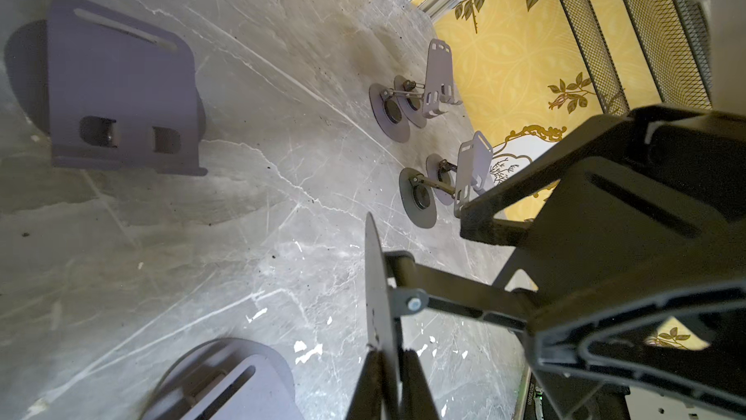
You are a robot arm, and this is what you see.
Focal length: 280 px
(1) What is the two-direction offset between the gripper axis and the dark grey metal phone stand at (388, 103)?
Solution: right: 0.4 centimetres / up: 3.6 centimetres
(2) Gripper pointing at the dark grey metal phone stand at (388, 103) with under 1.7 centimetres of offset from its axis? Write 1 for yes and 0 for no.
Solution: 0
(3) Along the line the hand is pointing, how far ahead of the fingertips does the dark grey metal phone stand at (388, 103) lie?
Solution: 34.5 centimetres
